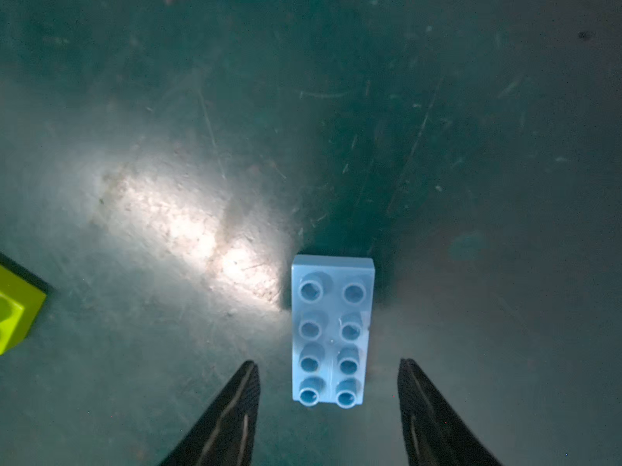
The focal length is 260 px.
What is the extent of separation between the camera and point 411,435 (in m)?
0.078

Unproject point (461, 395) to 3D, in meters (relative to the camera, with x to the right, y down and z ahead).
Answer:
(0.077, 0.078, 0.133)

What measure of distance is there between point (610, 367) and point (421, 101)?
15.1 cm

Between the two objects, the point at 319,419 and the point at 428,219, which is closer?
the point at 428,219

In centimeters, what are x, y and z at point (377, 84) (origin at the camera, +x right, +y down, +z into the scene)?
(2.5, -5.1, 9.5)

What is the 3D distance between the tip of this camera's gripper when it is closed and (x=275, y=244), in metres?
0.053

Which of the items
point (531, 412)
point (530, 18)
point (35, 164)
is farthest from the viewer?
point (531, 412)

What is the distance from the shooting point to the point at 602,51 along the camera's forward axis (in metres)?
0.089

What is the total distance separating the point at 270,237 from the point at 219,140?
42mm

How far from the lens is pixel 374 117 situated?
98mm

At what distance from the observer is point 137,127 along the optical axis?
0.104 meters

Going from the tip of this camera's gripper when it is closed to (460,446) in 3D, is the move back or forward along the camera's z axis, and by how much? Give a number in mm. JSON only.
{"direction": "back", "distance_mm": 36}

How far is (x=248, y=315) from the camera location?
127 mm

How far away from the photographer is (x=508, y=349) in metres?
0.124

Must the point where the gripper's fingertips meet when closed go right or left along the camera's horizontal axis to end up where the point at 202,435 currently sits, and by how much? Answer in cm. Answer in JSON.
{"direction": "left", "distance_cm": 3.1}

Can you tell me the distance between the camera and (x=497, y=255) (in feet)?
0.367

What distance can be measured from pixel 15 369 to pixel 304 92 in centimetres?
20.1

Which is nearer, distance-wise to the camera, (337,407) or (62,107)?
(62,107)

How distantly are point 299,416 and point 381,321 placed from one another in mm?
70

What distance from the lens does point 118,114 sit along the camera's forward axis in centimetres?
10.2

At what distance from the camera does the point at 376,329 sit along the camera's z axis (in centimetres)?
12.4

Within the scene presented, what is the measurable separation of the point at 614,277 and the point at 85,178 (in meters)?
0.229

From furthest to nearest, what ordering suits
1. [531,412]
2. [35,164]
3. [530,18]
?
[531,412], [35,164], [530,18]

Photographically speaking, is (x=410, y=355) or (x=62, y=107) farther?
(x=410, y=355)

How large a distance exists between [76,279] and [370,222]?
138mm

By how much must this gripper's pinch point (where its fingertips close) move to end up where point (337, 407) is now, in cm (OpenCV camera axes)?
(1.1, 3.7, 4.4)

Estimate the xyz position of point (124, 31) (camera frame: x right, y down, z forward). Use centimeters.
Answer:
(-6.7, -6.7, 9.4)
